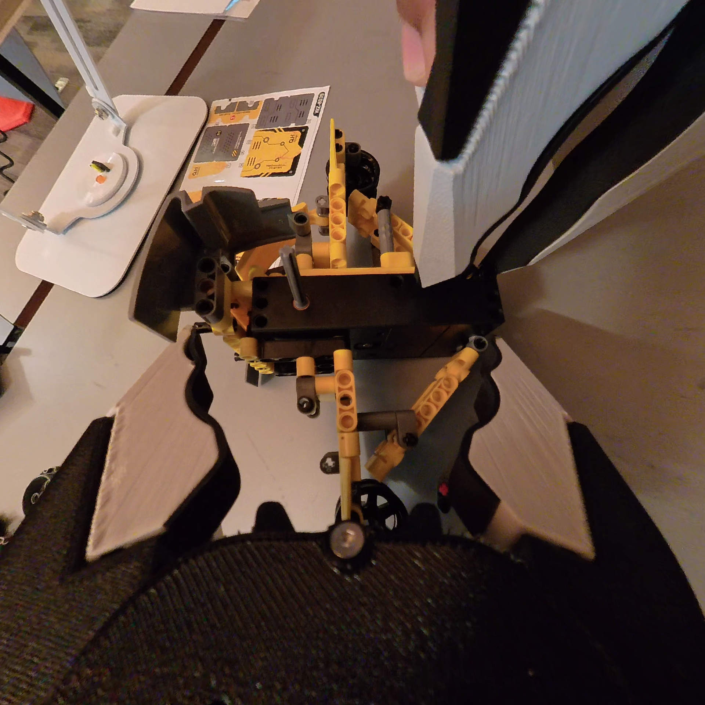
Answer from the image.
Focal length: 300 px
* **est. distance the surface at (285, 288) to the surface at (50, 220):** 35.5 centimeters
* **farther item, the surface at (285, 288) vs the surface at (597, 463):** the surface at (285, 288)
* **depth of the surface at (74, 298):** 27.8 centimeters
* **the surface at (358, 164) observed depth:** 15.2 centimeters
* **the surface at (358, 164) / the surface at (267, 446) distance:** 17.3 centimeters
